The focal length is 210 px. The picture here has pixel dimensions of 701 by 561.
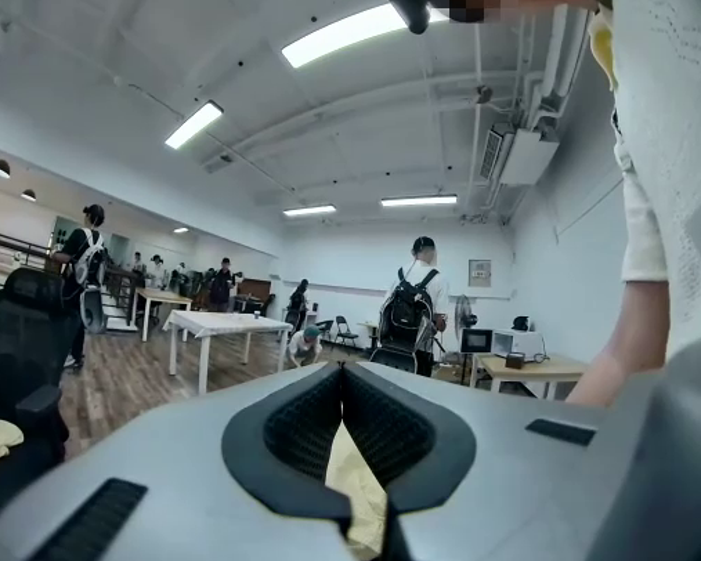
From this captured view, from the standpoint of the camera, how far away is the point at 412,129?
9.211ft

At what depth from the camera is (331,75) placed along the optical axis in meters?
2.07

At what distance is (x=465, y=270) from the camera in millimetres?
4787

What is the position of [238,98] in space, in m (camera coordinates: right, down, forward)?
(-1.845, -3.002, 2.423)

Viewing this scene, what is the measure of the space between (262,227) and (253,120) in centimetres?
348.6

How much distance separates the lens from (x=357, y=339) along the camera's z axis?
19.203 ft

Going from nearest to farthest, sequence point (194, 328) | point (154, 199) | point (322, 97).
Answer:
point (194, 328), point (322, 97), point (154, 199)

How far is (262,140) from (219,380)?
4.28 metres

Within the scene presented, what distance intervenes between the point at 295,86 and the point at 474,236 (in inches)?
196.81

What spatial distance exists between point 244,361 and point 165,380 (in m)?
1.54

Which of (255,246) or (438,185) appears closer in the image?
(438,185)

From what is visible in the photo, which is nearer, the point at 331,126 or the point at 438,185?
the point at 331,126

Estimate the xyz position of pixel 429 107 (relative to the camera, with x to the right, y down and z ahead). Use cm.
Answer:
(109.7, -231.4, 216.9)

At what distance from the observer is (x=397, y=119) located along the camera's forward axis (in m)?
2.67

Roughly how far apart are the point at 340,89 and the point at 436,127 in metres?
1.57

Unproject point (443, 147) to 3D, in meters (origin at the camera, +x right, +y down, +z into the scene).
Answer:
(1.648, -2.300, 3.045)

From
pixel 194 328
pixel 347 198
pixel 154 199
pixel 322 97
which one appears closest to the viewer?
pixel 194 328

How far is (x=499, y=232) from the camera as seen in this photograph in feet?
14.71

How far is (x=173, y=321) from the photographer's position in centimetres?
216.7

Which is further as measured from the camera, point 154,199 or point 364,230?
point 364,230

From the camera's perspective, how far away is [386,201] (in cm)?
388.8

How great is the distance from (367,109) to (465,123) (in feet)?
5.08

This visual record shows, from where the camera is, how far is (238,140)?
3.36 m
